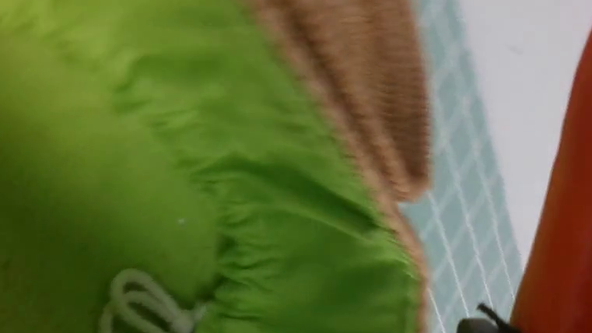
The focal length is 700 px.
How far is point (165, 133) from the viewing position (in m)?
0.273

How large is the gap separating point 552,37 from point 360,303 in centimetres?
33.2

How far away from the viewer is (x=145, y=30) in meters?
0.224

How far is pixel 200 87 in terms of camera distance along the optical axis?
0.812 feet

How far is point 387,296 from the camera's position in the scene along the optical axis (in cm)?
28.9

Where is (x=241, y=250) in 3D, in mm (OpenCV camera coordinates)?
(-24, 37, 312)

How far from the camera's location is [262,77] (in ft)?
0.750

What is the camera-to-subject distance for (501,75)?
0.591 metres

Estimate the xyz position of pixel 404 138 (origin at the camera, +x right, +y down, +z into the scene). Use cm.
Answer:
(6.1, -1.5, 39.5)

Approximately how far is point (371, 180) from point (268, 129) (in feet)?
0.137

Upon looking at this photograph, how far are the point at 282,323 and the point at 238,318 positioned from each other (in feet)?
0.070

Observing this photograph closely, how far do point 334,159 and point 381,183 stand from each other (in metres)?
0.024

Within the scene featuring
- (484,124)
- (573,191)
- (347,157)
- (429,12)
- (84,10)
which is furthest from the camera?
(484,124)

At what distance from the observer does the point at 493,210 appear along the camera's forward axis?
0.692m

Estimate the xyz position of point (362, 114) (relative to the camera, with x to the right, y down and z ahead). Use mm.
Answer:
(24, -18, 252)

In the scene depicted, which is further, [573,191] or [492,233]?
[492,233]

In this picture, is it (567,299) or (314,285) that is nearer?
(567,299)

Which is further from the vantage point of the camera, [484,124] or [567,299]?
[484,124]

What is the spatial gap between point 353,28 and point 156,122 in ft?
0.523

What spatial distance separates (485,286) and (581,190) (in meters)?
0.630

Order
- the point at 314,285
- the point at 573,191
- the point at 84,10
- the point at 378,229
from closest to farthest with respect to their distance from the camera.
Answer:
the point at 573,191, the point at 84,10, the point at 378,229, the point at 314,285

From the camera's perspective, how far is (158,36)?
226mm

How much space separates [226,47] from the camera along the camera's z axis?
0.222 metres
